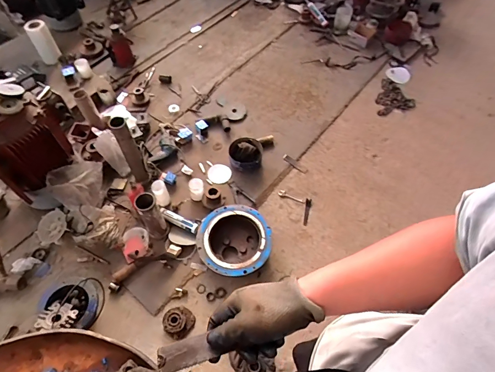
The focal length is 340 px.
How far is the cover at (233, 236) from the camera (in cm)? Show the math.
Edges: (196, 240), (271, 240)
Actual size ≈ 37.5 cm
Apparent size = 271 − 196 = 75 px
Depth = focal length × actual size ÷ apparent size = 340 × 37.5 ÷ 75 = 170.0 cm
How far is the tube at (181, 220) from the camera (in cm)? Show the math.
Edges: (160, 211), (198, 228)
Actual size ≈ 22.3 cm
Apparent size = √((198 − 160)² + (228 − 211)²) = 42 px
Depth = focal length × actual size ÷ apparent size = 340 × 22.3 ÷ 42 = 180.5 cm
